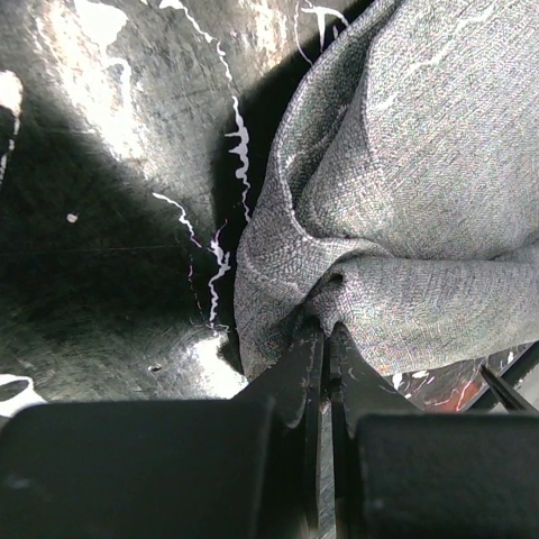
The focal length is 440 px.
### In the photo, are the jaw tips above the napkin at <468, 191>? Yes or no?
no

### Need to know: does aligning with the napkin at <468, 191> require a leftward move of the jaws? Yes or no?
no

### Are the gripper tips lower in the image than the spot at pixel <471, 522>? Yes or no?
no

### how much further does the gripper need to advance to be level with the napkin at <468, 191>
64 mm

